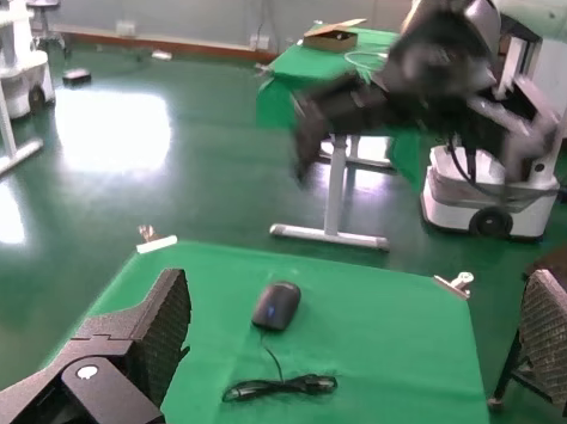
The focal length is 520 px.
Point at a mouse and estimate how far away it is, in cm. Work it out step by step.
Position in the image: (276, 305)
Edges: (258, 299), (294, 313)
Size in pixels = sqrt((294 - 258)^2 + (313 - 299)^2) = 39 px
Real size: about 5.1 cm
Depth = focal length * real size / size in pixels = 520 * 5.1 / 39 = 68.0 cm
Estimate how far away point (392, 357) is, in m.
0.642
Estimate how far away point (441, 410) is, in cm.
58.2
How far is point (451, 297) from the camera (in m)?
0.733
